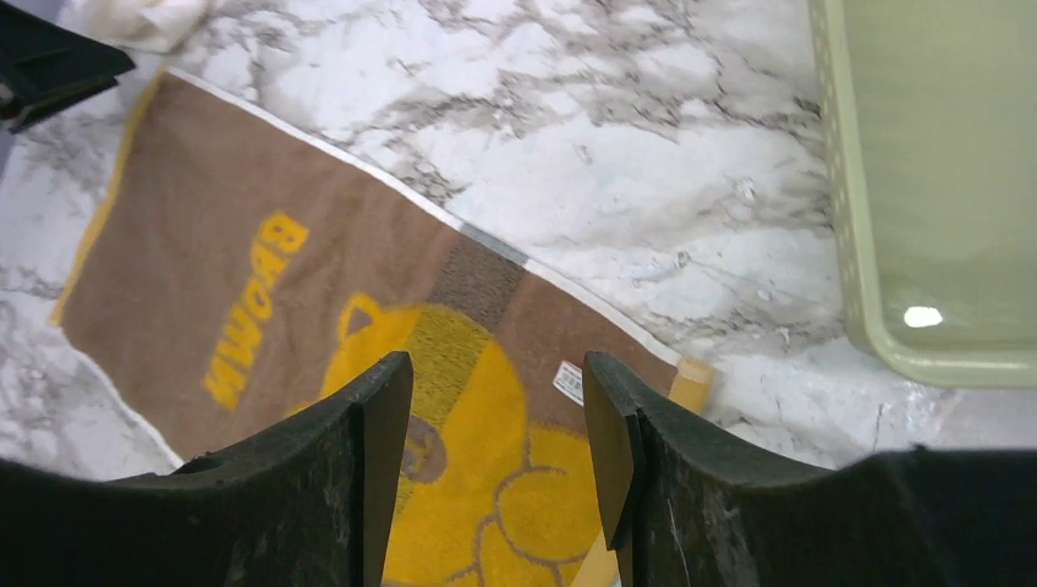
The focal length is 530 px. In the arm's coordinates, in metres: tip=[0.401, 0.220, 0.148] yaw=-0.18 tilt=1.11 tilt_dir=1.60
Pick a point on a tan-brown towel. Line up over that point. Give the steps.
Tan-brown towel: pixel (272, 269)
Where the gripper would land: (606, 377)
Gap right in the image ~ -0.230 m
Gap up in the image ~ 0.080 m
Image right, in the arm's axes = (cos(yaw), sin(yaw)) = (cos(-0.18), sin(-0.18)) = (0.984, -0.179)
Image up, in the arm's axes = (-sin(yaw), cos(yaw)) = (0.179, 0.984)
Move = gap right * image right + gap up * image up = -0.230 * (0.984, -0.179) + 0.080 * (0.179, 0.984) = (-0.212, 0.120) m
Target = tip + move = (0.401, 0.220) + (-0.212, 0.120) = (0.189, 0.340) m
Distance to move = sqrt((-0.212)**2 + 0.120**2) = 0.244 m
Lined up before moving (within 0.02 m)? 0.244 >= 0.02, so no
